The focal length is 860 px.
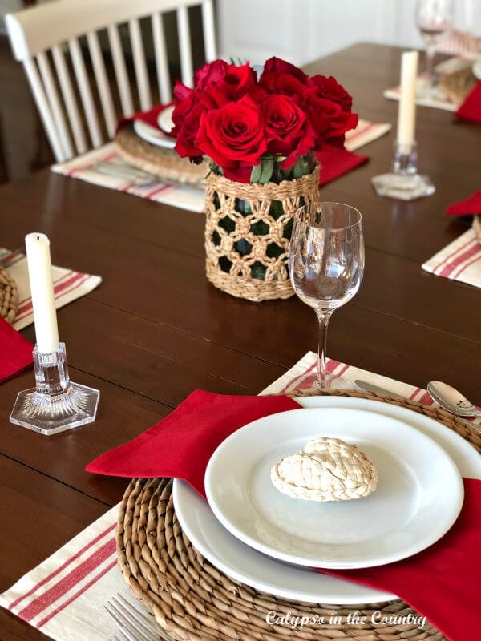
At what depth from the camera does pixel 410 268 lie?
1194 mm

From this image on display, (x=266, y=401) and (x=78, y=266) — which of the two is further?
(x=78, y=266)

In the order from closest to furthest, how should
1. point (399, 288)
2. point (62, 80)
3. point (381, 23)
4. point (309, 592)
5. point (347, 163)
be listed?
1. point (309, 592)
2. point (399, 288)
3. point (347, 163)
4. point (62, 80)
5. point (381, 23)

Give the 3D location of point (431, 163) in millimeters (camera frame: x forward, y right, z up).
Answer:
(1512, 338, 277)

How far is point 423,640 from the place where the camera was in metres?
0.60

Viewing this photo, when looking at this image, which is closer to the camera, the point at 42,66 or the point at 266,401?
the point at 266,401

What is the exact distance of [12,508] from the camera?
2.49 ft

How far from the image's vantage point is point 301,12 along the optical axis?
3.93 metres

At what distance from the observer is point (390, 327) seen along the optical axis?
3.48 ft

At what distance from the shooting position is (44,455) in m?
0.83

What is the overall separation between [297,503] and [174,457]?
12 cm

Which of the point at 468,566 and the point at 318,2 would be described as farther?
the point at 318,2

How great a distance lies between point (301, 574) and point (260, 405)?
0.23m

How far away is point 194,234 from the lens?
4.26 feet

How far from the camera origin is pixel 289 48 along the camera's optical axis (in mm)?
4062

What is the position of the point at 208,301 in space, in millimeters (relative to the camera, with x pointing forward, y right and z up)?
(1118, -41, 25)

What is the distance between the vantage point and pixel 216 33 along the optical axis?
429 cm

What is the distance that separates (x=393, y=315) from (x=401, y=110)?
0.46 m

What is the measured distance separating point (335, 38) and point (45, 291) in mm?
3382

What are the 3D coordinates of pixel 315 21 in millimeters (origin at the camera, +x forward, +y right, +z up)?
(3914, 343, 1370)

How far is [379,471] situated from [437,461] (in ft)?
0.16

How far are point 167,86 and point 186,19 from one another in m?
0.17

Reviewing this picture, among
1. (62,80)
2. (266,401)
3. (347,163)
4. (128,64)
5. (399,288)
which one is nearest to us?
(266,401)
